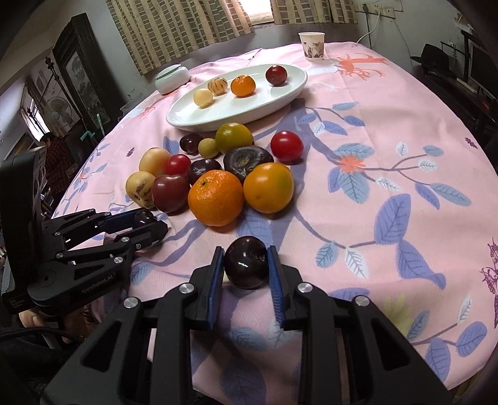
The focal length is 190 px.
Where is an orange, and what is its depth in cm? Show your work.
Location: (217, 196)
Endpoints: (194, 215), (239, 181)
Size in pixels = √((239 - 194)² + (215 - 181)²) = 56 px
Real size ≈ 4.4 cm
Distance from the camera = focal length · real size / size in pixels = 190 · 4.4 / 56 = 14.9 cm
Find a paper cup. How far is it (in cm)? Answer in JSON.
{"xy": [313, 50], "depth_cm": 36.2}
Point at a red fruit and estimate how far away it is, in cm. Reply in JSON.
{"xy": [286, 145], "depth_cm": 16.9}
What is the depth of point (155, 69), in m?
1.12
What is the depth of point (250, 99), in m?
0.29
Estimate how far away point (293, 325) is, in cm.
6.3
